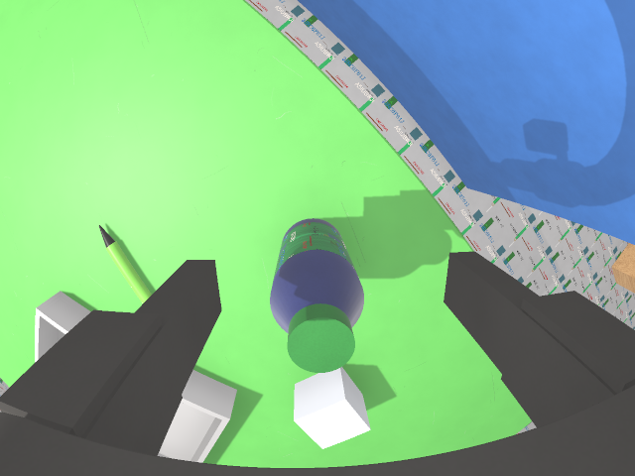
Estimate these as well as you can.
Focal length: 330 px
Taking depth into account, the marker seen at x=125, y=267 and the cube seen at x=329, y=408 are 223 mm apart.
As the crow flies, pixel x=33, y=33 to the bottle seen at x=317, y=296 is 391 mm.
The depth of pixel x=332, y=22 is 887 mm.
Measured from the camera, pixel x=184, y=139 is 246 mm away.
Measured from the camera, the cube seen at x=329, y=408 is 260 mm away.
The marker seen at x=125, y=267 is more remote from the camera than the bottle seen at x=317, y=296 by 109 mm.
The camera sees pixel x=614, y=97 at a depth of 270 mm.
